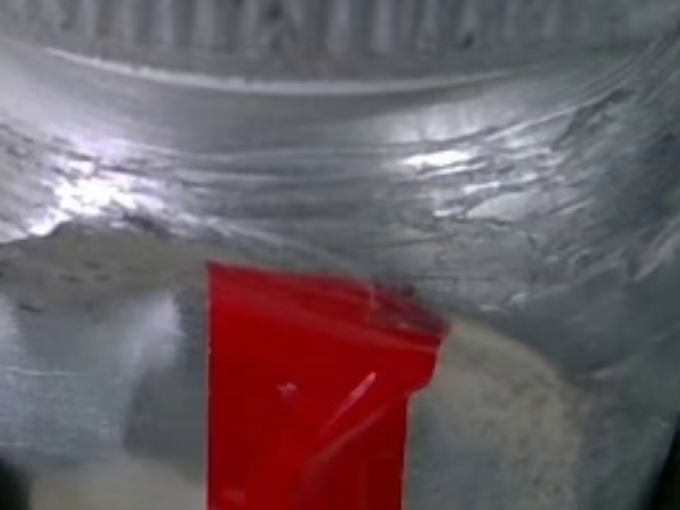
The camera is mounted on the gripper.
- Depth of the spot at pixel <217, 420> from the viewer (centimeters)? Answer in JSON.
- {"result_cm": 5.7}
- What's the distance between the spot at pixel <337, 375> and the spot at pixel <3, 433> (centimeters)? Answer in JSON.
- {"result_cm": 2.2}
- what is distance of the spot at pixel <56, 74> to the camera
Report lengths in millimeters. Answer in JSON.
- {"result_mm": 51}
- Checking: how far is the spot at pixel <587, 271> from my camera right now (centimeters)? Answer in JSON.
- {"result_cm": 5.9}
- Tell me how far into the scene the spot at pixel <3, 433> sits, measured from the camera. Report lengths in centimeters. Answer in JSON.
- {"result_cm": 6.2}
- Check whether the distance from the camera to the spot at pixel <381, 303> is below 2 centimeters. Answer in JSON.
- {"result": false}
